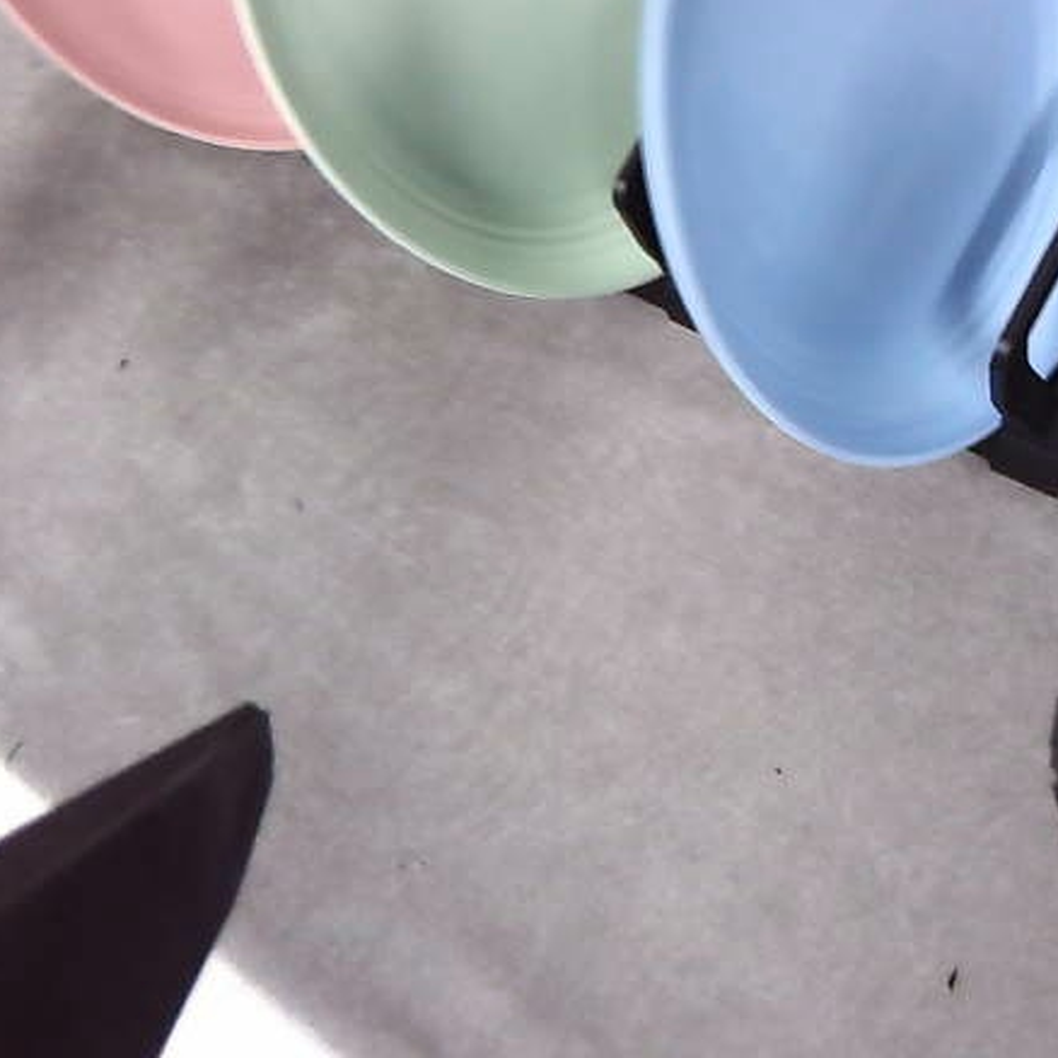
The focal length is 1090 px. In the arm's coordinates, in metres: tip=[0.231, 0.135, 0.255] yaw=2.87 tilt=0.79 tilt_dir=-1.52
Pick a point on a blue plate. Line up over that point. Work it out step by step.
Blue plate: pixel (887, 167)
Where the gripper would land: (887, 837)
Offset right in the picture ≈ 0.020 m
Offset up in the picture ≈ 0.178 m
Picture right, in the arm's axes = (cos(yaw), sin(yaw)) = (cos(2.87), sin(2.87)) = (-0.963, 0.268)
Picture up, in the arm's axes = (-sin(yaw), cos(yaw)) = (-0.268, -0.963)
Move = offset right × picture right + offset up × picture up = 0.020 × (-0.963, 0.268) + 0.178 × (-0.268, -0.963) = (-0.067, -0.166) m
New position = tip + move = (0.231, 0.135) + (-0.067, -0.166) = (0.164, -0.031) m
Length of the move = √((-0.067)² + (-0.166)²) = 0.179 m
Lined up before moving (within 0.02 m)? 0.179 ≥ 0.02, so no
